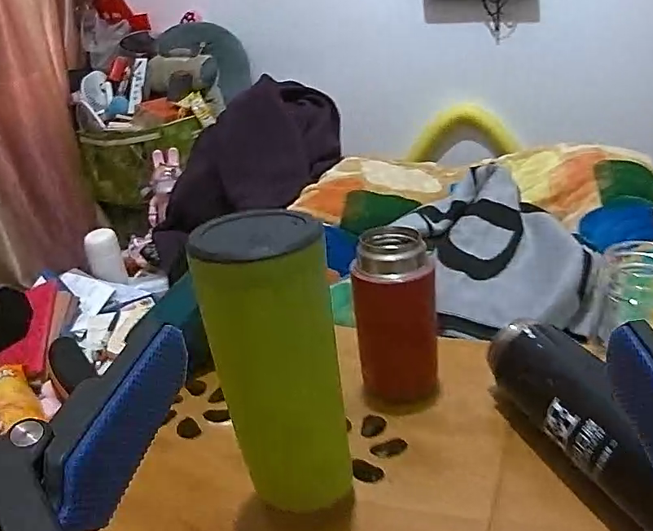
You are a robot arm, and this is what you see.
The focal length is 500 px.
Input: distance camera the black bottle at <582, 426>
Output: The camera is 26.0 cm from the black bottle at <582, 426>.
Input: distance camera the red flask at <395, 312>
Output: The camera is 35.2 cm from the red flask at <395, 312>.
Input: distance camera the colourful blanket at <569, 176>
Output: The camera is 93.5 cm from the colourful blanket at <569, 176>.
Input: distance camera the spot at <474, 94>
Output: The camera is 172.9 cm from the spot at <474, 94>.
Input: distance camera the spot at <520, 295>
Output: The camera is 57.1 cm from the spot at <520, 295>.
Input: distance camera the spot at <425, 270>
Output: The camera is 34.8 cm from the spot at <425, 270>.
